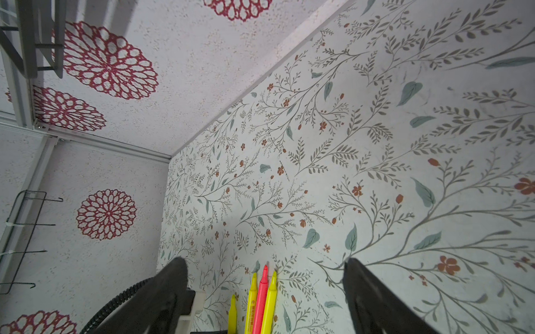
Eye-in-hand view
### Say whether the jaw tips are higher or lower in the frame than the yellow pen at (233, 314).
In the frame, the jaw tips appear higher than the yellow pen at (233, 314).

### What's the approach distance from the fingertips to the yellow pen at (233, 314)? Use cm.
About 13.6cm, forward only.

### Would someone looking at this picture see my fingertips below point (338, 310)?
No.

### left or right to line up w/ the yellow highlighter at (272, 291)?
I'm going with right.

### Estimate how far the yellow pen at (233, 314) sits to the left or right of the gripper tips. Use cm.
Probably 6.0cm to the left.

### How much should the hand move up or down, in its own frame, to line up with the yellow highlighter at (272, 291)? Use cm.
Move the gripper 22.2cm down.

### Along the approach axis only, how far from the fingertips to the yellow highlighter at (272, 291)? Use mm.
About 119mm along the axis.

